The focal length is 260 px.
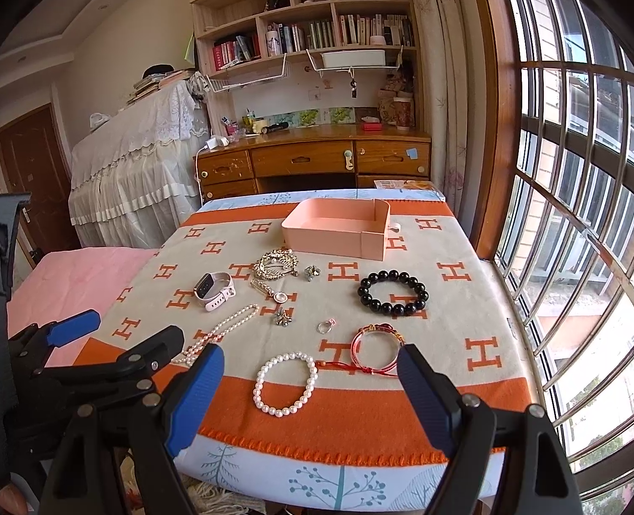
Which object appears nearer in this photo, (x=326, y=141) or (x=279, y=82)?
(x=326, y=141)

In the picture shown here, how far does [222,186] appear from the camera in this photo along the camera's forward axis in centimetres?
127.0

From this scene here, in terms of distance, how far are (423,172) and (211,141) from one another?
1.081 metres

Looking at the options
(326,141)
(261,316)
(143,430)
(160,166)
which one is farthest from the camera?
(160,166)

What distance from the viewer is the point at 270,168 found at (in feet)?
3.876

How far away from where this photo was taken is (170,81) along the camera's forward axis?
1.098 m

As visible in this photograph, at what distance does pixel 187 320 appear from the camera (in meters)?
0.335

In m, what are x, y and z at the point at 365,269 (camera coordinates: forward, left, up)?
(0.386, -0.074, -0.017)

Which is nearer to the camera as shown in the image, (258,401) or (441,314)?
(258,401)

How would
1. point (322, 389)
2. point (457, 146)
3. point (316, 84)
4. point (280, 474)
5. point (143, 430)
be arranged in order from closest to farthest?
point (143, 430) → point (280, 474) → point (322, 389) → point (457, 146) → point (316, 84)

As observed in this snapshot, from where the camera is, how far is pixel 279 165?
116.4 centimetres

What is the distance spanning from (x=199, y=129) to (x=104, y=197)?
842mm

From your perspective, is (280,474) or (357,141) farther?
(357,141)

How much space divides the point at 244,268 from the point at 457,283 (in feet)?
1.120

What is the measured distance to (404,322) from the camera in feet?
0.967

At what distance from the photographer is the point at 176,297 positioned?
380 mm

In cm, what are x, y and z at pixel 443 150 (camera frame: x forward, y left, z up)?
(94.7, -54.2, 46.8)

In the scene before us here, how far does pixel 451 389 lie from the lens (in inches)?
2.96

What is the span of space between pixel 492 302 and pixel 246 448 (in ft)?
1.155

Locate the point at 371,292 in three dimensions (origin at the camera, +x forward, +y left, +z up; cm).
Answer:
(34.5, -7.5, -4.7)

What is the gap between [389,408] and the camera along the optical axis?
21.0 centimetres

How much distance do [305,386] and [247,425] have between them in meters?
0.073

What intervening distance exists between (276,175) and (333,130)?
361mm
